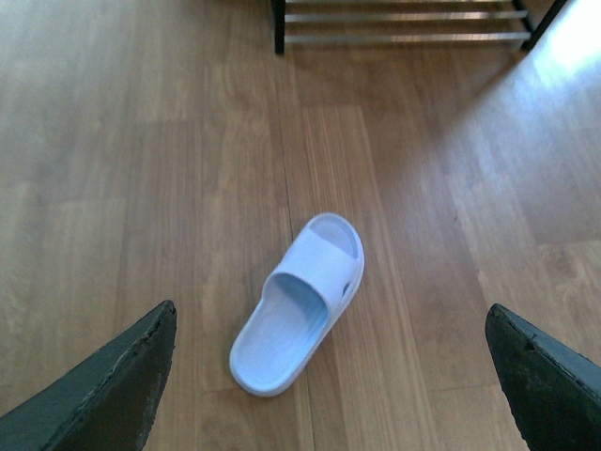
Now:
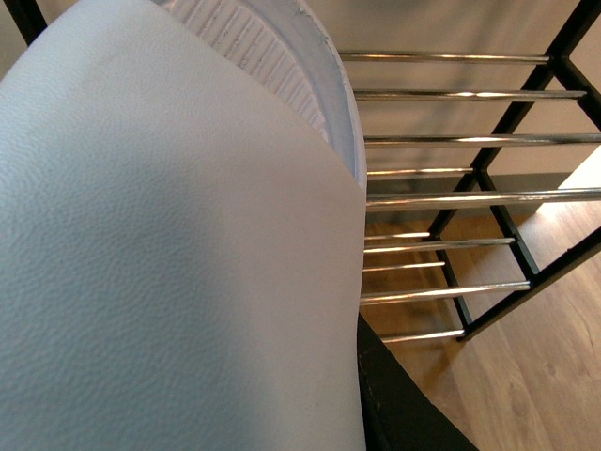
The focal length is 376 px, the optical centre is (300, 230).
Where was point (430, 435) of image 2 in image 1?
on the gripper
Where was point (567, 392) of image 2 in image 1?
out of view
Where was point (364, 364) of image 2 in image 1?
on the gripper
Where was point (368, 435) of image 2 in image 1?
on the gripper
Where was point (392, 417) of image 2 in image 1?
on the gripper
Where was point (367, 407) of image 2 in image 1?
on the gripper
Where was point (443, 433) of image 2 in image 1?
on the gripper
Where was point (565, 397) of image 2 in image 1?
out of view
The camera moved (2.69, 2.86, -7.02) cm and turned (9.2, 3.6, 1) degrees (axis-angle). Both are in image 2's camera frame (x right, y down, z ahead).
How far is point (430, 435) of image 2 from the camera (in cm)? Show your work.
In image 1: it moves with the camera, so can't triangulate
Estimated depth ~ 5.9 cm
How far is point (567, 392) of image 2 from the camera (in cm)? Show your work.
In image 1: out of view, so can't triangulate
Estimated depth ~ 60.1 cm
